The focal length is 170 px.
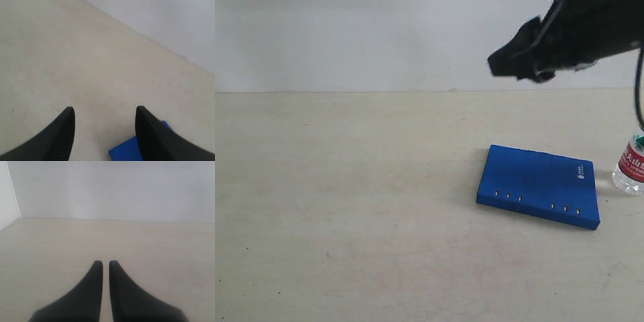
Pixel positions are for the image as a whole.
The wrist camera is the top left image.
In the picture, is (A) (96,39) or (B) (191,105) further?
(A) (96,39)

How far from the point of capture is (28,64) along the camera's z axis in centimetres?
50.0

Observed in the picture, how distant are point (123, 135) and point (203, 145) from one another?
17.5 centimetres

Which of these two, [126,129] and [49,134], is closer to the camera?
[49,134]

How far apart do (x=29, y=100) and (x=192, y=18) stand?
47.3cm

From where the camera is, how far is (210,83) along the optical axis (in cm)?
47.5

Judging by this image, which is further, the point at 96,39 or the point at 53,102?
the point at 96,39

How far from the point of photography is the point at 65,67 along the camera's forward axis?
49.5 cm

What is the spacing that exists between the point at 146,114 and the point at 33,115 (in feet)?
1.22

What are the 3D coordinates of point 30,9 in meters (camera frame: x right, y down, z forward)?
(-0.309, -0.259, 0.674)

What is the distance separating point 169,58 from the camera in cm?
53.4

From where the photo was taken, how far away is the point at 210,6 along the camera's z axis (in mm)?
392

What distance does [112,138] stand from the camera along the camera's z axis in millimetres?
373

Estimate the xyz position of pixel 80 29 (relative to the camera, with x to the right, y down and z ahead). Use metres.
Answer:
(-0.099, -0.160, 0.607)

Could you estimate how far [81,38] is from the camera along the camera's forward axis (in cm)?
57.7

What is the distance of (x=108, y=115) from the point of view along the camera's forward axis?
16.00 inches

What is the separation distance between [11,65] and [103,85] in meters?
0.28
